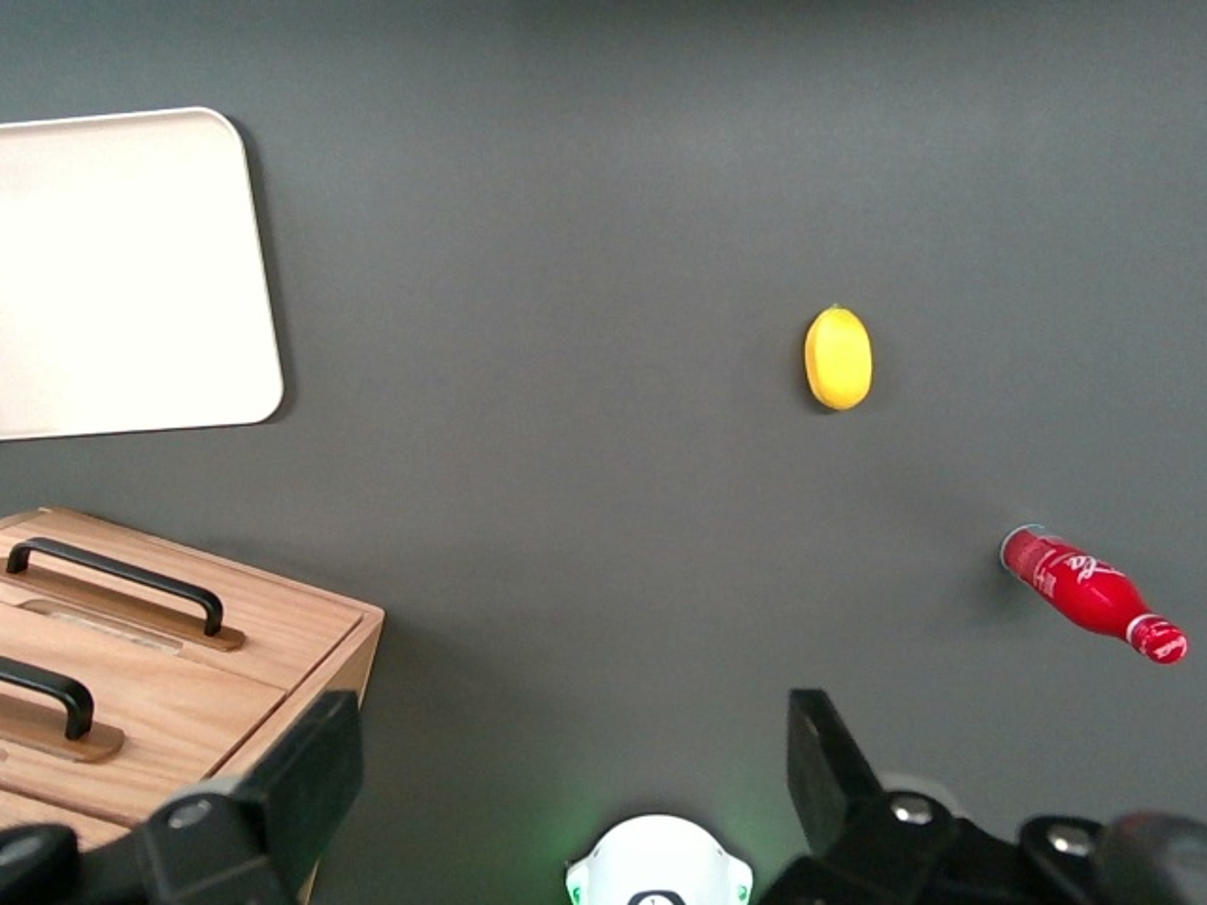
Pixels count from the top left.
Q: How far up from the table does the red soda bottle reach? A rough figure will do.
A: It's 19 cm tall.
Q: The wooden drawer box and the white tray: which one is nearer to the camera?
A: The wooden drawer box is closest.
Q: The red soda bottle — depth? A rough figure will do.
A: Roughly 53 cm.
